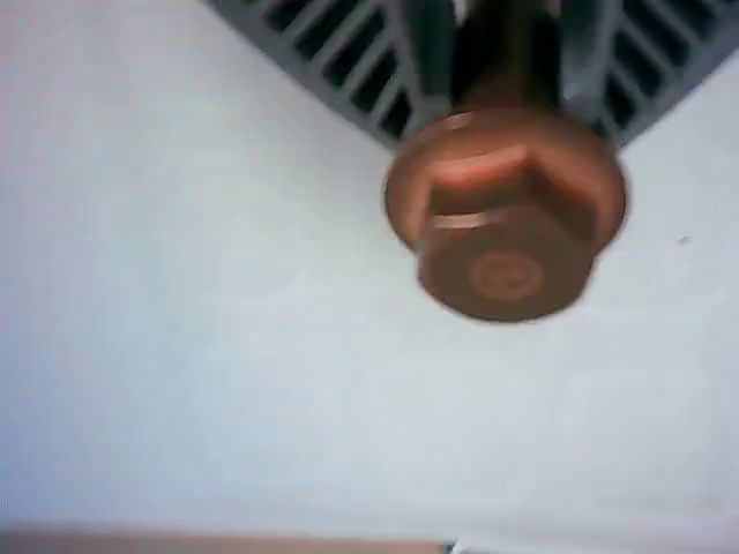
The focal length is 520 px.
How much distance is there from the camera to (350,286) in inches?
13.20

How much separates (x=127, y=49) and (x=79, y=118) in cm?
4.9

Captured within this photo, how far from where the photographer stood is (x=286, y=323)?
0.317m

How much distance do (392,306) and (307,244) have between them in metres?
0.067

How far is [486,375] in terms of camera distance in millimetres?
342

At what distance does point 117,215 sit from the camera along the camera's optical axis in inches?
11.73

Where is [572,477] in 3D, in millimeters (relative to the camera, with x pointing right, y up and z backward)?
(143, -138, -351)

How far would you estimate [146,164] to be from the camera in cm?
31.0

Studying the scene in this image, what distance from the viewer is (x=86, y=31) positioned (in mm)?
300

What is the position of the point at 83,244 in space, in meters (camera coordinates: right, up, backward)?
(-0.149, 0.014, -0.288)

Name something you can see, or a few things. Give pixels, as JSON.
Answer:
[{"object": "bolt", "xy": [505, 212]}]

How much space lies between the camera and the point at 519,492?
0.341 m

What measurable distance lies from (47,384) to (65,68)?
177 millimetres

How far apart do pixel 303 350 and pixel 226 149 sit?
131 mm

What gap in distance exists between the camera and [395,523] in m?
0.310
